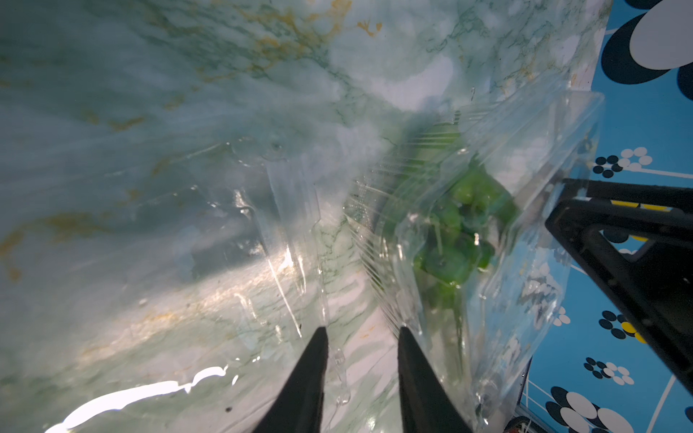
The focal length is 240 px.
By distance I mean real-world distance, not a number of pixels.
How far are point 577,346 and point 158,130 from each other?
0.690 m

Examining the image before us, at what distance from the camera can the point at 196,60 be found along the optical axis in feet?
0.259

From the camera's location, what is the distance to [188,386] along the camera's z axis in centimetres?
10.6

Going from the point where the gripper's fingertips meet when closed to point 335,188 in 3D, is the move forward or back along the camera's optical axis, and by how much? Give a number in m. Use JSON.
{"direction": "forward", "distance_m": 0.029}

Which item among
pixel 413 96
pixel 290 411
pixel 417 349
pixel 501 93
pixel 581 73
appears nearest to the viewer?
pixel 290 411

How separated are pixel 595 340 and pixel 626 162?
0.311 metres

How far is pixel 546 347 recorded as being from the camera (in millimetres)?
517

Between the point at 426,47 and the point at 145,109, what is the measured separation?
0.132 m

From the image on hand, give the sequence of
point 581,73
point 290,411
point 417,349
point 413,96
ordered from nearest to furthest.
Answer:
1. point 290,411
2. point 417,349
3. point 413,96
4. point 581,73

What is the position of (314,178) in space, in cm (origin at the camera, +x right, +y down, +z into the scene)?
(-2.0, -1.2, 11.6)

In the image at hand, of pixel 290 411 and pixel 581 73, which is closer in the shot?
pixel 290 411

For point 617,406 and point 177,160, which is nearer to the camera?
point 177,160

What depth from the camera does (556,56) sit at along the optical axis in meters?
0.236

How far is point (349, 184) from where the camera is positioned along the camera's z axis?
0.129 m

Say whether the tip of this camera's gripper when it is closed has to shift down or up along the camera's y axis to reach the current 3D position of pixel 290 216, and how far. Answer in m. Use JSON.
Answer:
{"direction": "up", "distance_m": 0.045}

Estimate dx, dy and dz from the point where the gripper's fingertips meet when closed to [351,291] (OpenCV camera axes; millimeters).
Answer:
(-4, 0, 56)

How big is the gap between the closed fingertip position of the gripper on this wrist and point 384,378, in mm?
139

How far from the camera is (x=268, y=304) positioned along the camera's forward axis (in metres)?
0.119

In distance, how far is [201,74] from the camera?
0.264 feet

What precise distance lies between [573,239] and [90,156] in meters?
0.186

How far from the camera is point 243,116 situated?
91 mm

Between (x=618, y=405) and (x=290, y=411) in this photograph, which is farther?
(x=618, y=405)

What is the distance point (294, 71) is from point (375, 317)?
0.497ft

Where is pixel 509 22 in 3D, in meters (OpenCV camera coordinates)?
(0.111, -0.123, 0.175)

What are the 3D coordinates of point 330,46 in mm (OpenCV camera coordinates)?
(-11, -63, 103)

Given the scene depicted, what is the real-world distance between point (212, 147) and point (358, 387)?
0.610 ft

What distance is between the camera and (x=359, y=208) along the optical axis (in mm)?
137
